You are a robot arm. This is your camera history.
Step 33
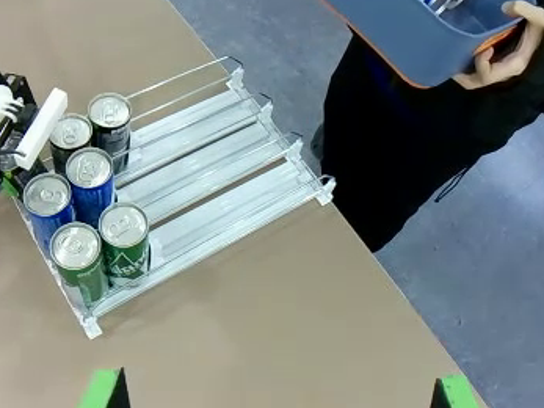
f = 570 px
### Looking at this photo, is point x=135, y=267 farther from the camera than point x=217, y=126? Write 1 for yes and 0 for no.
0

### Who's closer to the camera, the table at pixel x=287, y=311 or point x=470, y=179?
The table at pixel x=287, y=311.

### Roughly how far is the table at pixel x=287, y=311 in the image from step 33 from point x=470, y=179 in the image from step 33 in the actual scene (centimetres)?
About 154.2 cm.

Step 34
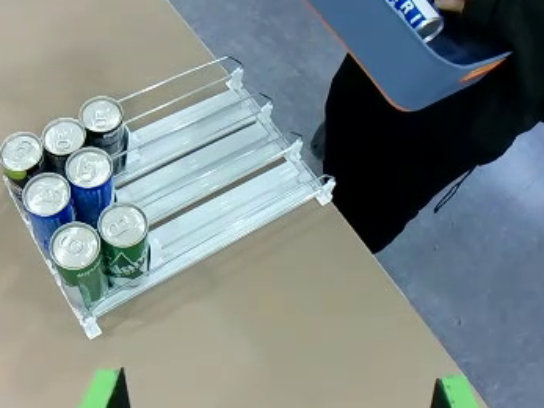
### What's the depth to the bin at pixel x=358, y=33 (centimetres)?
About 64.9 cm.

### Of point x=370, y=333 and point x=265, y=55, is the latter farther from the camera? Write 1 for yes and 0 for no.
1

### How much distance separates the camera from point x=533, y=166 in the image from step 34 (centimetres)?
About 214.8 cm.

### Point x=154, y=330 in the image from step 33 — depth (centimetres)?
About 65.7 cm.

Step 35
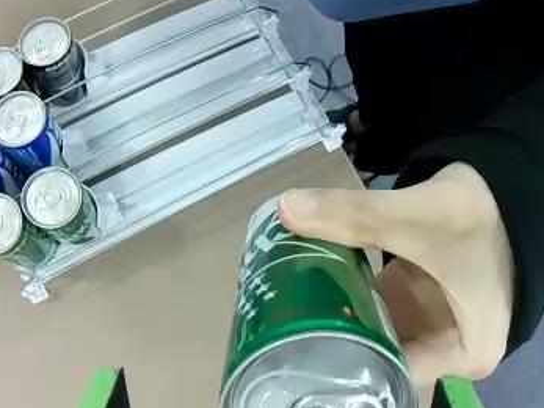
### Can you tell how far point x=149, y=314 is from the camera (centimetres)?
About 56.7 cm.

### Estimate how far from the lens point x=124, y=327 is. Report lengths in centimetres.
About 56.1 cm.

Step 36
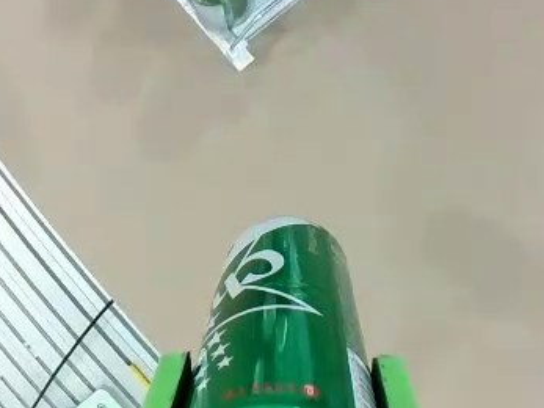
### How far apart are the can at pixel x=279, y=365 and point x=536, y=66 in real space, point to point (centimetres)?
About 47.5 cm.

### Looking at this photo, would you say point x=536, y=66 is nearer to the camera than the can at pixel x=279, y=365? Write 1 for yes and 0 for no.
0

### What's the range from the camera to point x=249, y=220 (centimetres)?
About 49.1 cm.

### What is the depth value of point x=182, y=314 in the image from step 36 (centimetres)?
About 49.4 cm.

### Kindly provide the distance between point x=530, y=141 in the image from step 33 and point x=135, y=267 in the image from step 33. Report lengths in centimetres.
About 204.8 cm.

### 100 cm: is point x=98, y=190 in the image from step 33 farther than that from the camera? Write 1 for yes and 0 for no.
0

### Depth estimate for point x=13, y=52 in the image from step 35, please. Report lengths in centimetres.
About 48.0 cm.

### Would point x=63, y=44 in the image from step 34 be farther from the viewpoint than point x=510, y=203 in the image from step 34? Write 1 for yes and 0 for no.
0

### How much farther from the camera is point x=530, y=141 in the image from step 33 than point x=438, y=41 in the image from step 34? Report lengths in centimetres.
151.9 cm.

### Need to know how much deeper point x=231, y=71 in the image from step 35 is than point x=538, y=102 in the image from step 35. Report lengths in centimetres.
About 32.8 cm.

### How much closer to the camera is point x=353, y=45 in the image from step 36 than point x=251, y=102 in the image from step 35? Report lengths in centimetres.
15.0 cm.

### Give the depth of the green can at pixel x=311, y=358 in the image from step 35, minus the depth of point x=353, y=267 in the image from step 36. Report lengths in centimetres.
-34.6 cm.

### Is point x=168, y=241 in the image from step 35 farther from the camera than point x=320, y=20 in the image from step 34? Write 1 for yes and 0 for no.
0

